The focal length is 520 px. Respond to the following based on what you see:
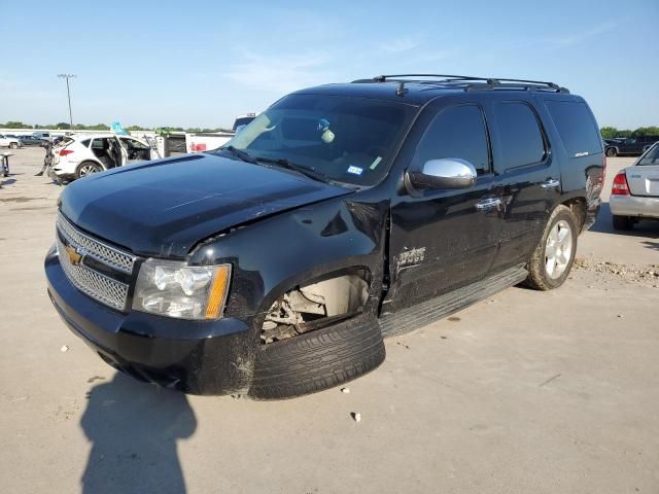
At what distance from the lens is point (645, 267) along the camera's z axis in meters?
6.41

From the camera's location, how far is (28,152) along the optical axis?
128 feet

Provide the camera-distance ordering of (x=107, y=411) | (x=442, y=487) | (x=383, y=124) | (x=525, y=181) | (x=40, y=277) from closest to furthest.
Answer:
(x=442, y=487) → (x=107, y=411) → (x=383, y=124) → (x=525, y=181) → (x=40, y=277)

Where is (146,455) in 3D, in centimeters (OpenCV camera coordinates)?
(-90, 103, 256)

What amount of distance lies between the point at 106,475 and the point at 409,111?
109 inches

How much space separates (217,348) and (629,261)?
6.12 meters

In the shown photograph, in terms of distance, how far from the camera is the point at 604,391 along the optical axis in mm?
3332

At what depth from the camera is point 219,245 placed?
2.38 m

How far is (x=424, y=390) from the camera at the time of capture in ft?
10.7

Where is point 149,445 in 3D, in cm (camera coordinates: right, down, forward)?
(-91, 101, 265)

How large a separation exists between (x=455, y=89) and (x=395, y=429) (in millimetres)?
2585

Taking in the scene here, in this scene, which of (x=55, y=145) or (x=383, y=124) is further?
(x=55, y=145)

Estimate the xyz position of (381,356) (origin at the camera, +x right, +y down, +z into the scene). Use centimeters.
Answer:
(30, 62, 296)

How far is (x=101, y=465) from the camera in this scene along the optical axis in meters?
2.48

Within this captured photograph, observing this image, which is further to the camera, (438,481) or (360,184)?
(360,184)

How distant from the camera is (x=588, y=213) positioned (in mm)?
5629

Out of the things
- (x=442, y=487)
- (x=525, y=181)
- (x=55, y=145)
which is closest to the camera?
(x=442, y=487)

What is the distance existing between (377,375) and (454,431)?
0.72 metres

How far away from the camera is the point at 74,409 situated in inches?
116

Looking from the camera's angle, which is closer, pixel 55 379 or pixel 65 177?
pixel 55 379

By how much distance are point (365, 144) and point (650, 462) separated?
238 centimetres

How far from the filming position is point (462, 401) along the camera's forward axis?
10.3 feet

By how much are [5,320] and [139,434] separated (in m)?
2.14
